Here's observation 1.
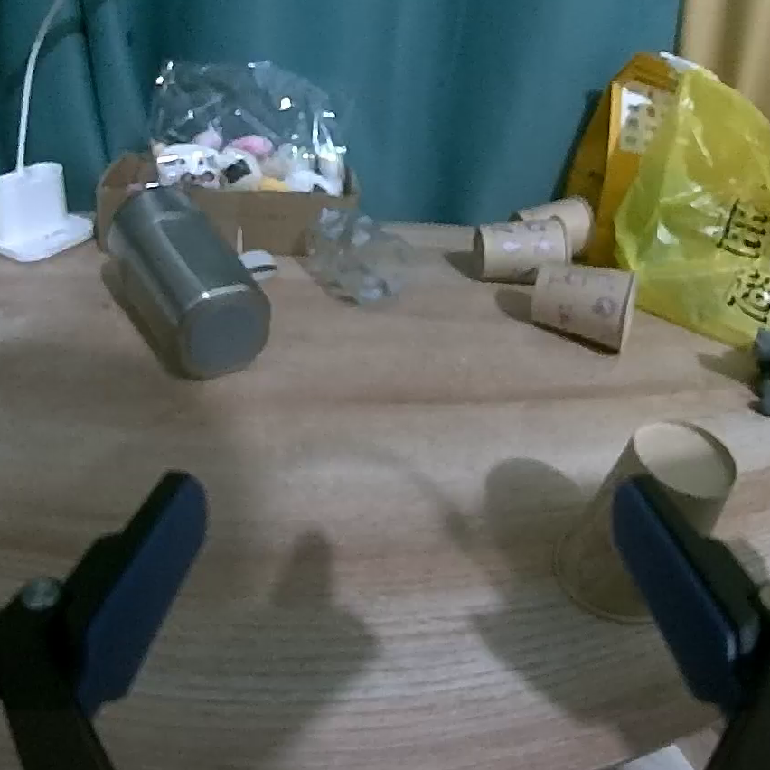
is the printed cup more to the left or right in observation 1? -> right
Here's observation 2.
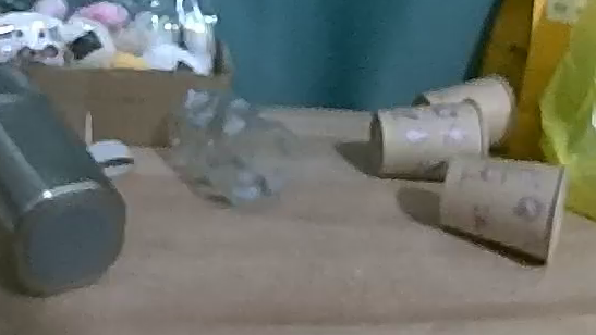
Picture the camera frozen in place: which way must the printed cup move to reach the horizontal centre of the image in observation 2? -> left
